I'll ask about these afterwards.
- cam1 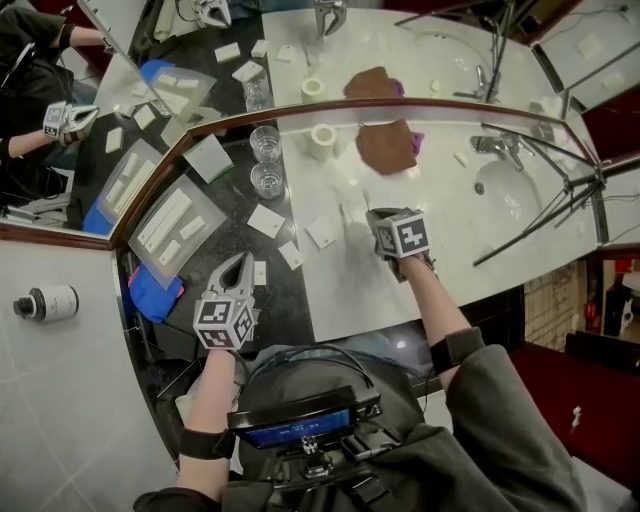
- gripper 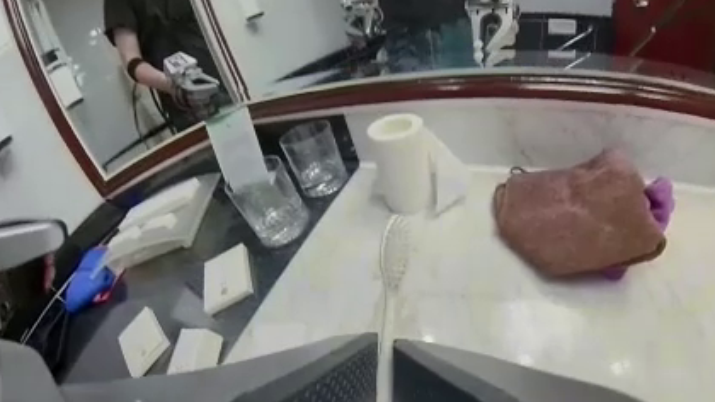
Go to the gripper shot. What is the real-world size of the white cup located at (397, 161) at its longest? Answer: Roughly 0.117 meters.
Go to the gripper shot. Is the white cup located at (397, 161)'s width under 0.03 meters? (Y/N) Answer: N.
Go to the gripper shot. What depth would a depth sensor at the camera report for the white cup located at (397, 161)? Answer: The camera is 0.272 meters from the white cup located at (397, 161).
